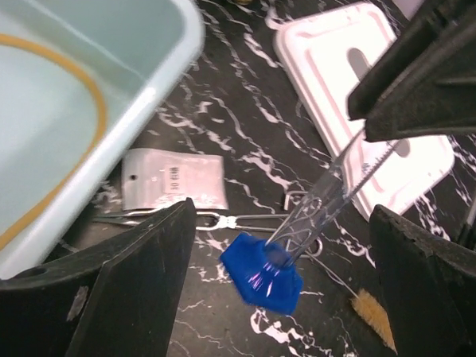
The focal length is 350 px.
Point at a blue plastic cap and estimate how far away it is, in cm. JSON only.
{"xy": [269, 285], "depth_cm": 18.8}
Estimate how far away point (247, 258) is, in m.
0.193
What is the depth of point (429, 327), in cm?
8.7
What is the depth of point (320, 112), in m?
0.434
